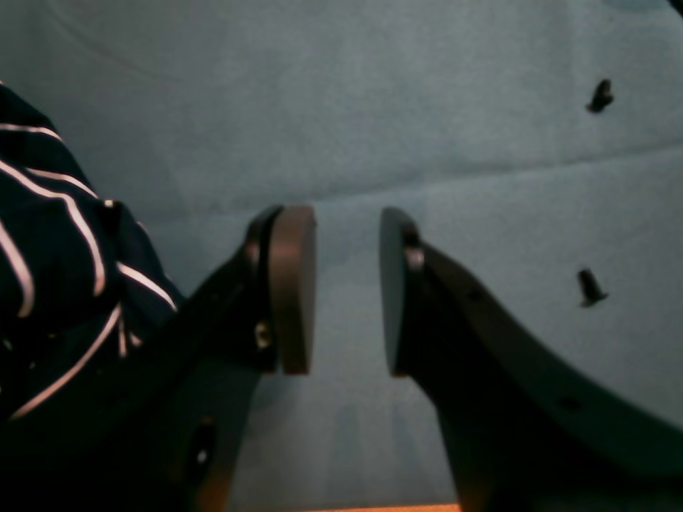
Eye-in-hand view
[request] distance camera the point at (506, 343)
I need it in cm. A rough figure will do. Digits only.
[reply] 6
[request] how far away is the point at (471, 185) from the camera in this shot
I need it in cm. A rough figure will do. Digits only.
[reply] 21
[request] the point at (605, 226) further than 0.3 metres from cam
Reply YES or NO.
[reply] NO.
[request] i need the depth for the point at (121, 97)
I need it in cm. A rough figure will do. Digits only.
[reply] 23
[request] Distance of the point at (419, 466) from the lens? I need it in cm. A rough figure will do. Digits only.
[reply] 20
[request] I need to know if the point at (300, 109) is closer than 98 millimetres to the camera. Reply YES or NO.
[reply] NO.
